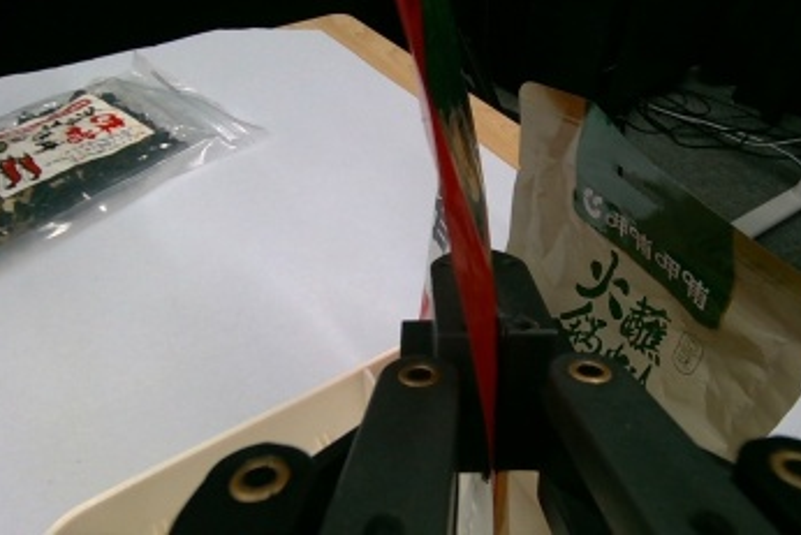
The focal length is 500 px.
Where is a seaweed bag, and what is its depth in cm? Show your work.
Location: (677, 299)
Opposite edges: (519, 173), (796, 398)
Apparent span = √((796 - 519)² + (398 - 173)²) = 357 px
Physical span ≈ 12.4 cm
Depth = focal length · physical span / apparent span = 500 · 12.4 / 357 = 17.4 cm
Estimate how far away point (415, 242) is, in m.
0.37
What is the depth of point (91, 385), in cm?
28.2
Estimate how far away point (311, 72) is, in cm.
54.6
